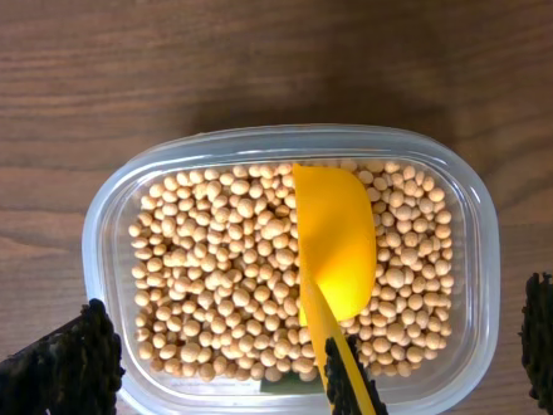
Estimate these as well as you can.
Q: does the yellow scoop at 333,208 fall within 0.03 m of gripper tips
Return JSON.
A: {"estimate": false}
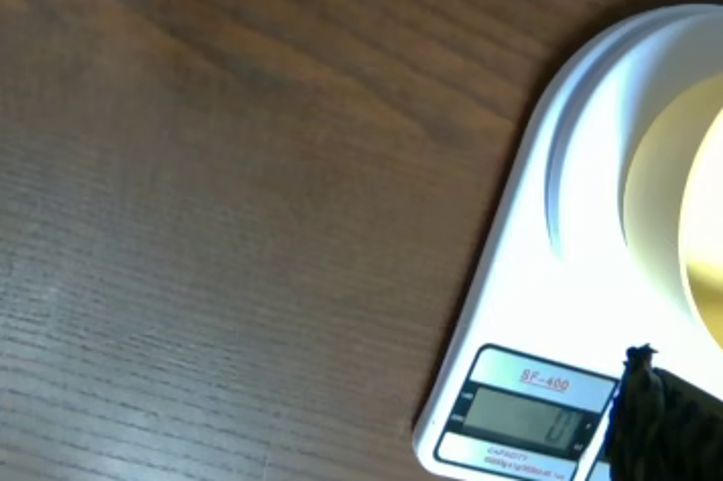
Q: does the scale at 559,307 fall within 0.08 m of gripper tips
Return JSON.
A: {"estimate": false}
